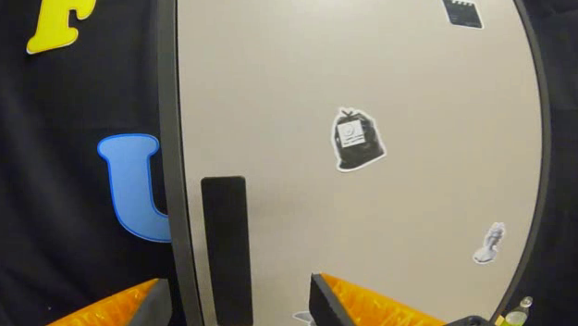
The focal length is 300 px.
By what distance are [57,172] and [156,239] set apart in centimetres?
31.7

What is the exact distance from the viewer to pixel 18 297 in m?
0.536

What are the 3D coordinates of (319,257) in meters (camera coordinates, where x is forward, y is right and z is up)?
(0.264, 0.030, -0.097)

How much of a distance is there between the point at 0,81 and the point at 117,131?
0.409 meters

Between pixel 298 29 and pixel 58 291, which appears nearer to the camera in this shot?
pixel 298 29

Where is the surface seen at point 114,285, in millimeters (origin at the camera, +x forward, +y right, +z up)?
(651, -449, -387)

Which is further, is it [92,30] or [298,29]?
[92,30]

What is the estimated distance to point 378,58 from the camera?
0.801ft

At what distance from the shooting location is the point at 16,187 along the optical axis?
54.6 centimetres

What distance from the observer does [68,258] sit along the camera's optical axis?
0.609m

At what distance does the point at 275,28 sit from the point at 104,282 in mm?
804

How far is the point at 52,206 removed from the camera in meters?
0.584

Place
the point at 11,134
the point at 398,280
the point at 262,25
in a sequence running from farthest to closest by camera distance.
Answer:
the point at 11,134 → the point at 398,280 → the point at 262,25

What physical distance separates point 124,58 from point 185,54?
0.476 m

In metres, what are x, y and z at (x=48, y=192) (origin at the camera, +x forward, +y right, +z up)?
(0.579, -0.591, -0.092)

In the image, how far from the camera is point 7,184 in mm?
537

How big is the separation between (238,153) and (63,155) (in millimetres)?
600

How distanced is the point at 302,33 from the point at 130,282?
0.770 metres

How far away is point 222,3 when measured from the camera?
22.9cm

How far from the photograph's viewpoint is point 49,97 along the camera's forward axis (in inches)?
21.68

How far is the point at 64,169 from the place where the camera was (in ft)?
1.932

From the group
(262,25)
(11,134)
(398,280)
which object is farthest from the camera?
(11,134)

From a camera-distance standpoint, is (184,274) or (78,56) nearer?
(184,274)
